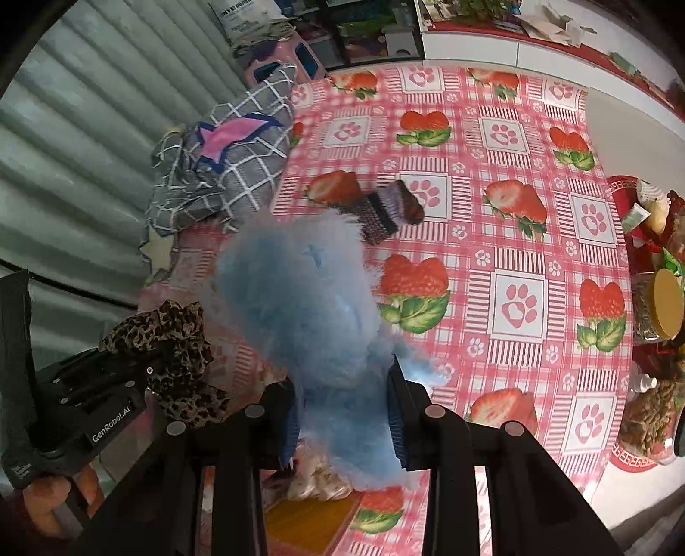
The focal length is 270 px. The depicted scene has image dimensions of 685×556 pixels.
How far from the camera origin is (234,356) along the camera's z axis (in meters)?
0.316

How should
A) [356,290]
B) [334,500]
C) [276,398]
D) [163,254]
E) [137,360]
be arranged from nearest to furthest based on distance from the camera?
[276,398] < [356,290] < [137,360] < [334,500] < [163,254]

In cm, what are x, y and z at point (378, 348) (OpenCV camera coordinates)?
(1.5, 3.0, 11.0)

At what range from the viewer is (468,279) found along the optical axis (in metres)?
0.261

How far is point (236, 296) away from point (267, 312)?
0.016 m

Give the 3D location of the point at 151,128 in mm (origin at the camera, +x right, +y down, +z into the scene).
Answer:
(-709, -572, 682)

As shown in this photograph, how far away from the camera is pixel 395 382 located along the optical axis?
0.091 m

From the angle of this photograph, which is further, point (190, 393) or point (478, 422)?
point (478, 422)

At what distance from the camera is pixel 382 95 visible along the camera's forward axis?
37.6 cm

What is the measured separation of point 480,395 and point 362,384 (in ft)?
0.635

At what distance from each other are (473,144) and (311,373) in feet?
1.187

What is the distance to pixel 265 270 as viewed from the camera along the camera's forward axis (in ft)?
0.341

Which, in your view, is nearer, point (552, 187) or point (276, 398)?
point (276, 398)

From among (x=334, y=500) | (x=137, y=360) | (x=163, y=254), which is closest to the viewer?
(x=137, y=360)

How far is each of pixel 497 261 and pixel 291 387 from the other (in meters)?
0.258

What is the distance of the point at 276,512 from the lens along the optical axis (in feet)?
0.527

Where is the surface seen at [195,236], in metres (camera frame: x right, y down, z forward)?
(-0.255, -0.074, 0.407)

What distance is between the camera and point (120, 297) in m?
0.651

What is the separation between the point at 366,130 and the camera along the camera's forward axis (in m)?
0.366

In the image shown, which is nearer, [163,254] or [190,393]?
[190,393]

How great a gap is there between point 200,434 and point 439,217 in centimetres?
30.1

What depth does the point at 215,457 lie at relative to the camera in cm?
5.9

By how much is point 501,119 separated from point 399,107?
0.166 metres
